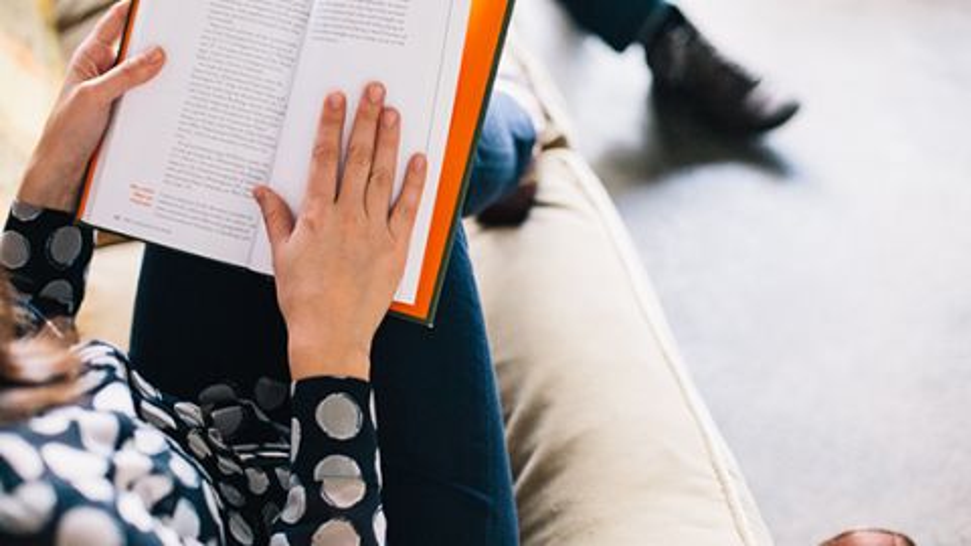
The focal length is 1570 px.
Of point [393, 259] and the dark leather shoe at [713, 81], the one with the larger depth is the dark leather shoe at [713, 81].
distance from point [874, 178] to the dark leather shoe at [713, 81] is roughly 31 centimetres
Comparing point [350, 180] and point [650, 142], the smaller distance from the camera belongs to point [350, 180].
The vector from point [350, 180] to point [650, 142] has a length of 128 centimetres.
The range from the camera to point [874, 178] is 259 centimetres.
